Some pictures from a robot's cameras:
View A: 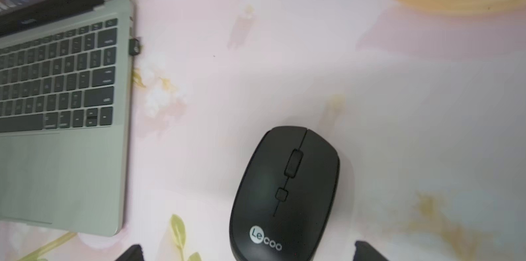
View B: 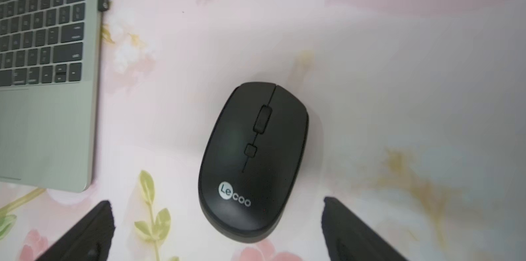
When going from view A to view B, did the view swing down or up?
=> down
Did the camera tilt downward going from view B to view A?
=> no
